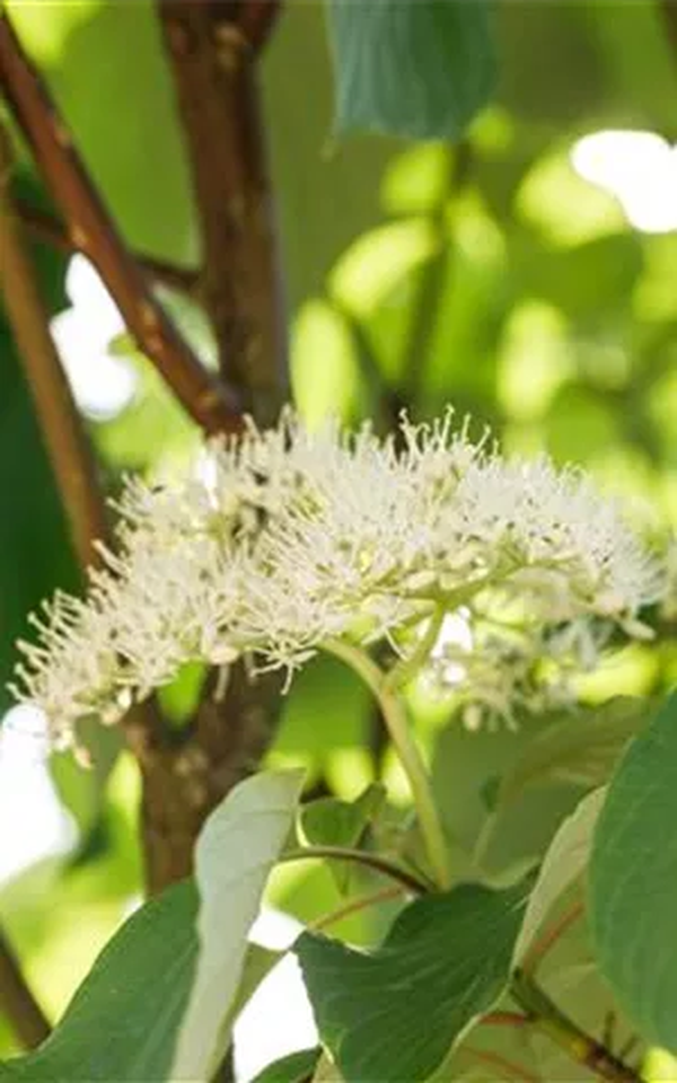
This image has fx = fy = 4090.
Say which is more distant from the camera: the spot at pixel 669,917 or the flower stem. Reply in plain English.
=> The flower stem is further away.
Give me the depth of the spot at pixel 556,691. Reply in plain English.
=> Maybe 77.5 cm.
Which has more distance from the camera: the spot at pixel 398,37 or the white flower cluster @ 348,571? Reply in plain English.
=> The spot at pixel 398,37 is more distant.
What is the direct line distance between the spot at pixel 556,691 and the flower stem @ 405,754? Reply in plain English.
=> About 9.0 cm.
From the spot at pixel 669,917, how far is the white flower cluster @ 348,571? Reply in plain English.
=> About 9.3 cm.
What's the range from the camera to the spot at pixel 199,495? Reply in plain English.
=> Approximately 71.9 cm.
